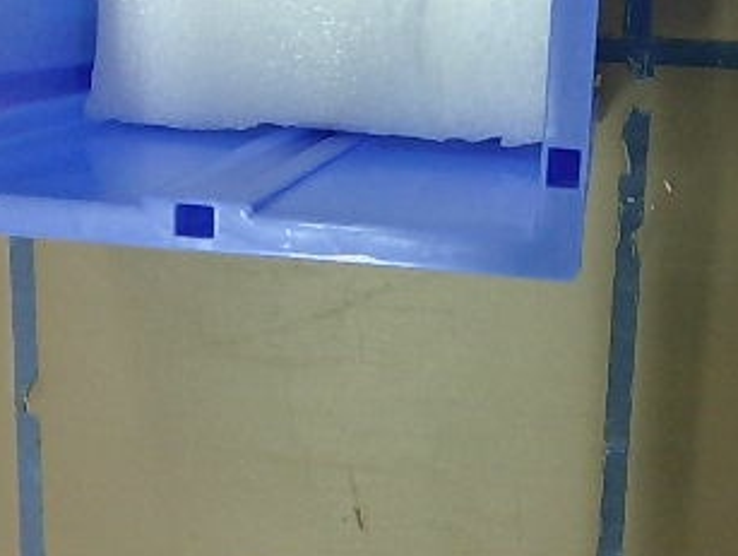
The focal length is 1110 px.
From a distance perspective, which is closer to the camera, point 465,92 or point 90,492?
point 465,92

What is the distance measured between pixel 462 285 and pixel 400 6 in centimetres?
10.8

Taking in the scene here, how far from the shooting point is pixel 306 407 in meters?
0.452

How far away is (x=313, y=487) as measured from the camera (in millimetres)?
461

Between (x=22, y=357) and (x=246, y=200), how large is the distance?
0.195 meters

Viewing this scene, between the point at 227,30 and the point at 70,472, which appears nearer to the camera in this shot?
the point at 227,30

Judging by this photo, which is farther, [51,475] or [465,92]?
[51,475]

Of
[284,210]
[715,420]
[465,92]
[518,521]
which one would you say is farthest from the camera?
[518,521]

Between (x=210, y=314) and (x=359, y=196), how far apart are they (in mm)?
134

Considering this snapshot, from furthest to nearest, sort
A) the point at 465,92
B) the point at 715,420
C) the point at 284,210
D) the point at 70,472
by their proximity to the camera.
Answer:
the point at 70,472
the point at 715,420
the point at 465,92
the point at 284,210

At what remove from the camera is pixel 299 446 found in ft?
1.500

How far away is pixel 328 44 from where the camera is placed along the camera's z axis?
399 millimetres

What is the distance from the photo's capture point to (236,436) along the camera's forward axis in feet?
1.515

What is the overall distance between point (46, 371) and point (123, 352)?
33mm

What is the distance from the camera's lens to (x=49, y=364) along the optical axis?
470 mm

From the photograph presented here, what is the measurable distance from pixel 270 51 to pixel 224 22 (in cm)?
1.9

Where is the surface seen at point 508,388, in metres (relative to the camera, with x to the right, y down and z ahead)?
(0.054, 0.043, 0.432)

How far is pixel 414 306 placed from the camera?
0.431 metres

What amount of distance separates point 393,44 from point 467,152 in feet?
0.153

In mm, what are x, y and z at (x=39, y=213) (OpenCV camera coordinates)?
(-90, -19, 325)

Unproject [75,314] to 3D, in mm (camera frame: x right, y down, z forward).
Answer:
(-113, 13, 462)

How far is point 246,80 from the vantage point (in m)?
0.409

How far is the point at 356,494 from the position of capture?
0.458m
